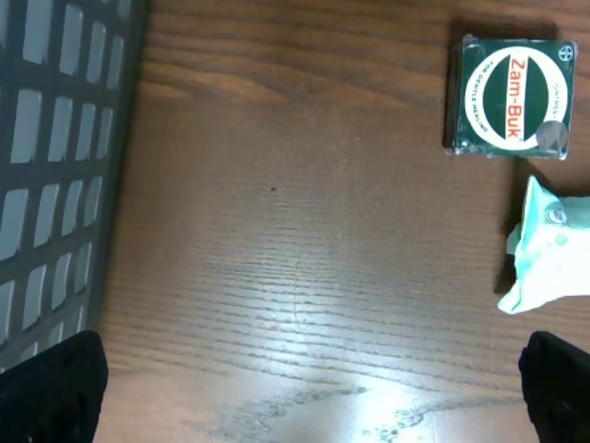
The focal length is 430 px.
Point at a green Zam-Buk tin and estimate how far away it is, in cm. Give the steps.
Position in the image: (511, 86)
Edge pixels: (451, 93), (571, 100)
Apparent span = sqrt((571 - 451)^2 + (100 - 93)^2) = 120 px
Physical span ≈ 6.3 cm
Distance = focal length * physical span / apparent span = 430 * 6.3 / 120 = 22.6 cm
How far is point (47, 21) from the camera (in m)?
0.16
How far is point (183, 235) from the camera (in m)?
0.28
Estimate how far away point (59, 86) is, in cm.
17.6
